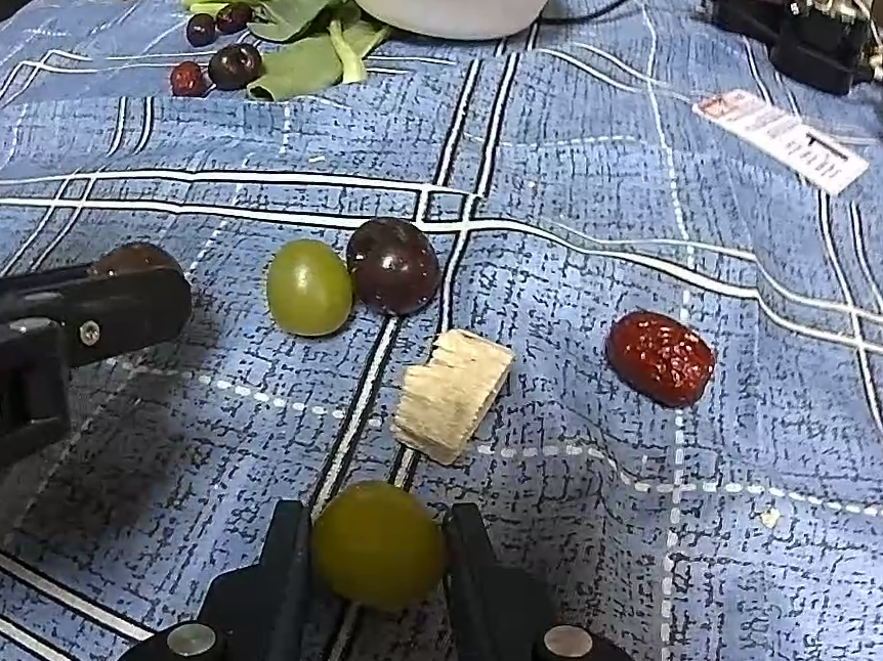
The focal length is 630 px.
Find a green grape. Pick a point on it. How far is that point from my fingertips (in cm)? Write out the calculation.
Where the fingertips would meet: at (373, 528), depth ≈ 12.9 cm
Green grape: at (379, 555), depth ≈ 10.9 cm
Ahead = object depth - fingertip depth = 10.9 - 12.9 = -2.0 cm
Right of the fingertips ≈ 0.1 cm
Down from the fingertips ≈ -0.1 cm
Straight-line distance = √(ahead² + right² + down²) = √((-2.0)² + 0.1² + (-0.1)²) = 2.0 cm
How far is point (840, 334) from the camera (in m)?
0.159
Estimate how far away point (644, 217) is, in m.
0.199
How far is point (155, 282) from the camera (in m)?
0.139
